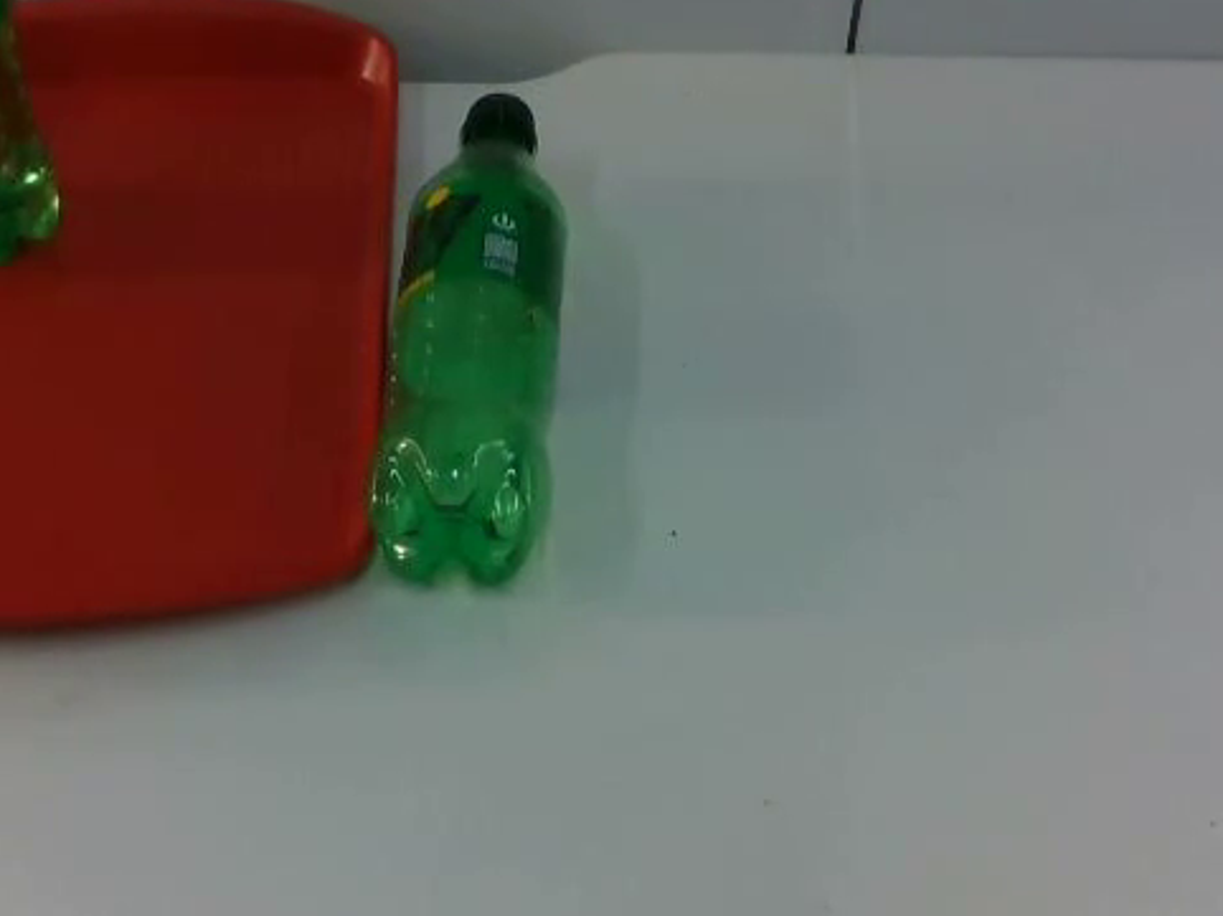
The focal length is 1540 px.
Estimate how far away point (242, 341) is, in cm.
60.4
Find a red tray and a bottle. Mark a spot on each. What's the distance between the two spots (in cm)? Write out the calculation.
Red tray: pixel (120, 425), depth ≈ 57.7 cm
Bottle: pixel (457, 483), depth ≈ 48.2 cm
Gap in the image plane ≈ 12.8 cm
Depth gap = 57.7 - 48.2 = 9.5 cm
Straight-line distance = √(gap in the image plane² + depth gap²) = √(12.8² + 9.5²) = 15.9 cm
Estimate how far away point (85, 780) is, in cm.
47.4
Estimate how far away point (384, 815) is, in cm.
46.0
